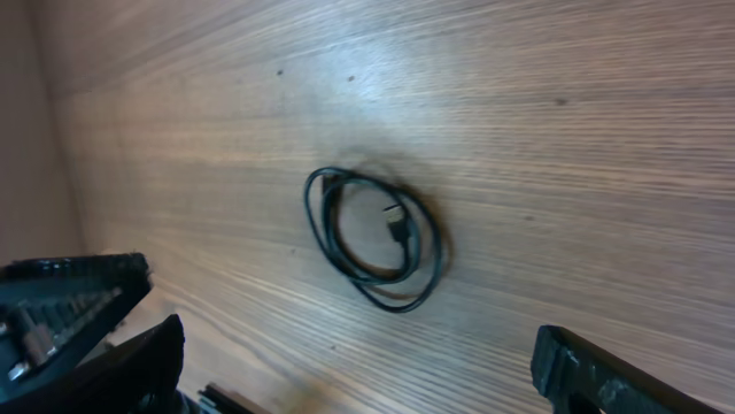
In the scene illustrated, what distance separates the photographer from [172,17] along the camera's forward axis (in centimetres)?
42.5

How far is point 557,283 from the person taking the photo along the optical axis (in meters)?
0.248

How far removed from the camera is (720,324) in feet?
0.669

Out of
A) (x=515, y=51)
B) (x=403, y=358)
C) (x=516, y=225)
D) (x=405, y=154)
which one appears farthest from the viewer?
(x=403, y=358)

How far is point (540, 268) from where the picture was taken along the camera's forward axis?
0.828 feet

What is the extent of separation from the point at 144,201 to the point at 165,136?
0.445 feet

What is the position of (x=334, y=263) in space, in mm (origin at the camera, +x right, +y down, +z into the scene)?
(-27, 54, 350)

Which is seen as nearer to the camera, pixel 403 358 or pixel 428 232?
pixel 428 232

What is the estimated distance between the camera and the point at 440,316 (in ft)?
1.007

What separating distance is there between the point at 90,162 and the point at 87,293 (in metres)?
0.595

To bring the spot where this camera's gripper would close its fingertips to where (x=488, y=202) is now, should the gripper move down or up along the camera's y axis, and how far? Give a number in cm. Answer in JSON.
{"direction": "up", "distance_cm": 3.7}

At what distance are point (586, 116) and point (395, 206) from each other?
0.480 ft

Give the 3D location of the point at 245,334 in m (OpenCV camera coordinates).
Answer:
(-0.155, 0.167, 0.484)

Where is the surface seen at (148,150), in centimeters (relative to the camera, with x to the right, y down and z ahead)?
(-30.4, -7.9, 52.3)

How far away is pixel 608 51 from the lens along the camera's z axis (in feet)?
0.674

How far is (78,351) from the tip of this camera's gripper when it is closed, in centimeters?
16.4

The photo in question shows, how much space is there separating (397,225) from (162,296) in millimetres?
498

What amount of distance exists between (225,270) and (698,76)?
475mm

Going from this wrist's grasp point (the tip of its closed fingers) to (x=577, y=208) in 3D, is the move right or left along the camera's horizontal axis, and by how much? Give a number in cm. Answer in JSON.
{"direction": "right", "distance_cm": 13.4}

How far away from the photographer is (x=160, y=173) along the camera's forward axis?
518mm

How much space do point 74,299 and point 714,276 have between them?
1.102 ft

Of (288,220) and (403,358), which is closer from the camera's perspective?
(403,358)

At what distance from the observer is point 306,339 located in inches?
16.31

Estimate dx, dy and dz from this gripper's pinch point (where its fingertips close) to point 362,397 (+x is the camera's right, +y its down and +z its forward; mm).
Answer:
(-1, 163, 289)

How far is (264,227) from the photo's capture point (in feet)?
1.350

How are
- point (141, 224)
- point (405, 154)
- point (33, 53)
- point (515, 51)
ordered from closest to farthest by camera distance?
point (515, 51), point (405, 154), point (141, 224), point (33, 53)

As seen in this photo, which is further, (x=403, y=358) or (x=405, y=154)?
(x=403, y=358)
